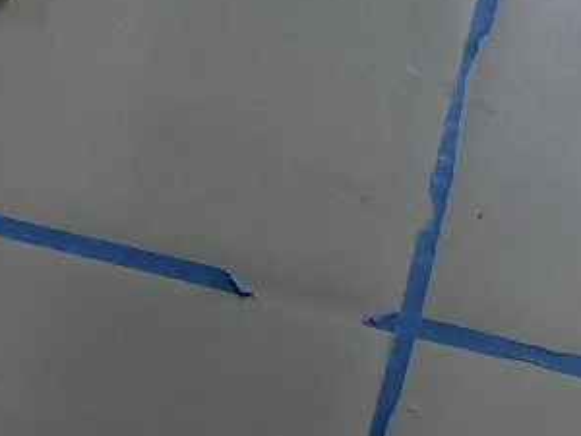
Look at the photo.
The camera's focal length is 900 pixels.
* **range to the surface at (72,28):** 0.447 meters
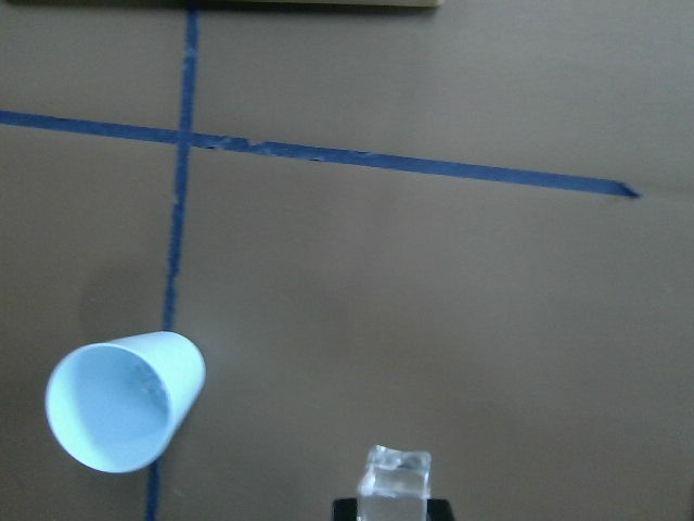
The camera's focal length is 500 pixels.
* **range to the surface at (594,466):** 0.355 meters
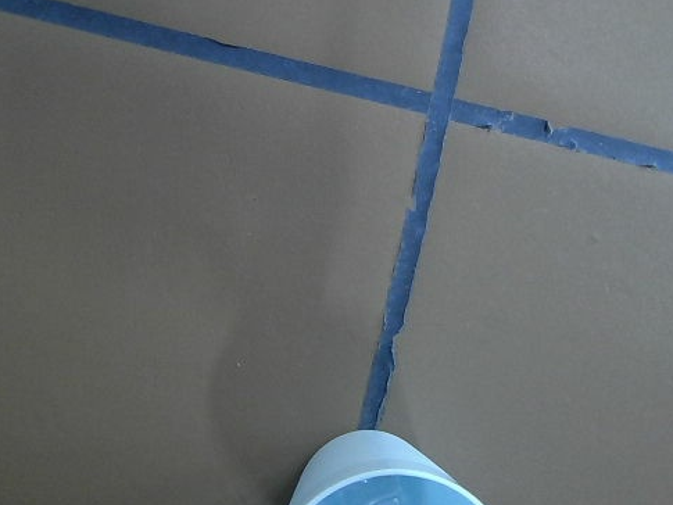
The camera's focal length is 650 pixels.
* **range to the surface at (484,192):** 0.278 meters
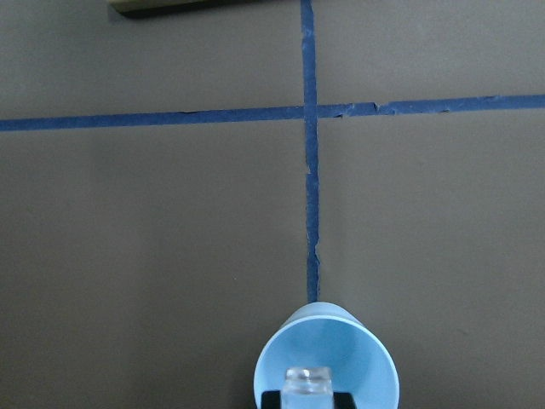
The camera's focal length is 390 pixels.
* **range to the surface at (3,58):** 0.329 meters
